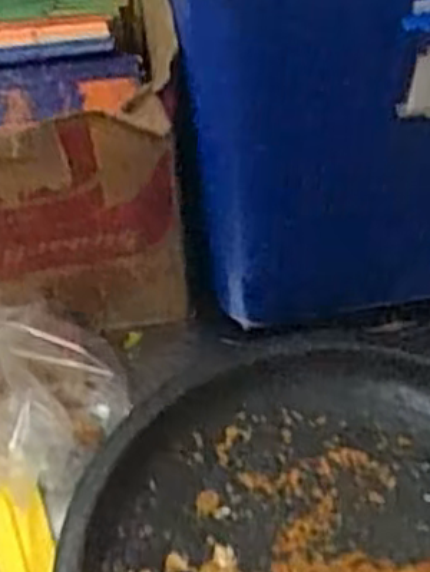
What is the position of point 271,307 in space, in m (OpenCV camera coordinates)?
(0.043, 0.016, 0.741)

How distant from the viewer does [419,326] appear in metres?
0.77

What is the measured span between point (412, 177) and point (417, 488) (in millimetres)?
207

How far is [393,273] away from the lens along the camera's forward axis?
70.8 centimetres

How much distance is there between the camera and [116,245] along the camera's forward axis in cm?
67.0

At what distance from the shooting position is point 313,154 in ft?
2.08

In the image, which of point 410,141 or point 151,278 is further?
point 151,278

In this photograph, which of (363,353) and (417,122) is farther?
(363,353)

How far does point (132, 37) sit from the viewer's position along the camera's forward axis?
0.72 m

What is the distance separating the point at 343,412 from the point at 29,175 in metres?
0.27

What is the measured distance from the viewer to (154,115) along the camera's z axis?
1.969ft

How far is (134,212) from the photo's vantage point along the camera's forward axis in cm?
63.9

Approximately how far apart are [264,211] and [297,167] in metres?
0.05

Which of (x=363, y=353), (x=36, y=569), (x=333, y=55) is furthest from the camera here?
(x=363, y=353)

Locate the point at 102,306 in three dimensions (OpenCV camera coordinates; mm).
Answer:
(-82, 15, 728)

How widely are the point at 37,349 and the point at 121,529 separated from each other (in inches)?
5.32

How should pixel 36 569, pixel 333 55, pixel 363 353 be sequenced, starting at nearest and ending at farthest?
pixel 333 55, pixel 36 569, pixel 363 353

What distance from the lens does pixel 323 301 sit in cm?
73.1

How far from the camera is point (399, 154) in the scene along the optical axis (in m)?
0.62

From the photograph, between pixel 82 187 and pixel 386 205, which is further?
pixel 386 205

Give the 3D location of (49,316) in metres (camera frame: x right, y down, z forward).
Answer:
(-0.115, 0.021, 0.692)

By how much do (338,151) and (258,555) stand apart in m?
0.26

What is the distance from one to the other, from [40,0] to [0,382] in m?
0.29
